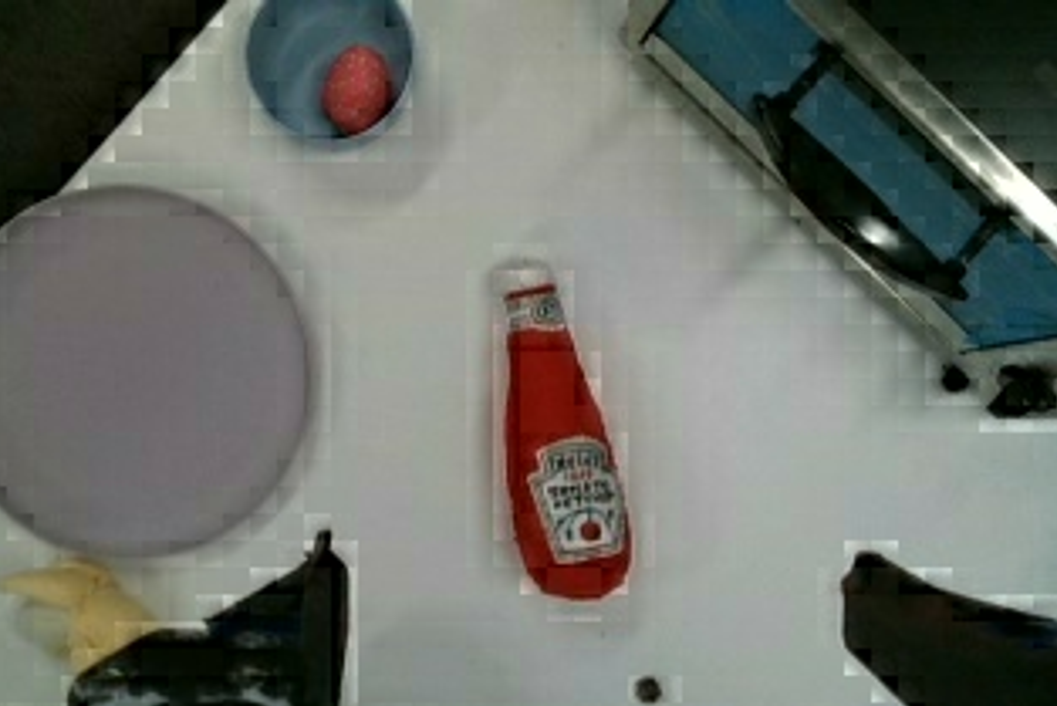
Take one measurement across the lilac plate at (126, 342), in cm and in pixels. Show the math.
Real span ≈ 22.2 cm
Opposite edges: (124, 187), (124, 552)
Span in the image = 552 - 187 = 365 px
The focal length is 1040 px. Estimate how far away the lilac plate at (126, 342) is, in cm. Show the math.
Distance = focal length · real span / span in the image = 1040 · 22.2 / 365 = 63.3 cm
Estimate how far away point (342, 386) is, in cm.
63.6
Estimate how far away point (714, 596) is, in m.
0.65
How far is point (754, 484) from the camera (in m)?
0.65
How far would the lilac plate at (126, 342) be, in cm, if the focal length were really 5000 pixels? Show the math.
Distance = focal length · real span / span in the image = 5000 · 22.2 / 365 = 304.1 cm
